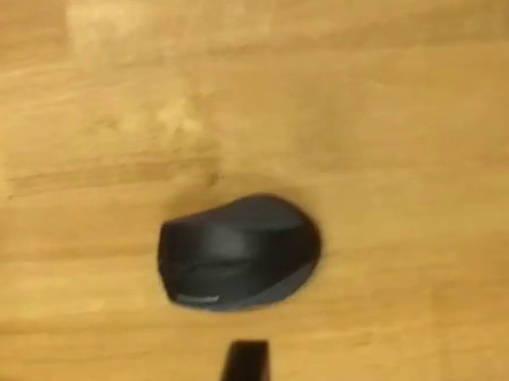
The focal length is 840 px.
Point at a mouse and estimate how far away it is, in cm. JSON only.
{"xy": [236, 249], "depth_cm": 51.2}
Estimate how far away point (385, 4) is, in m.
0.517
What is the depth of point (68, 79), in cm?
51.7
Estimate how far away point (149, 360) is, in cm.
56.0
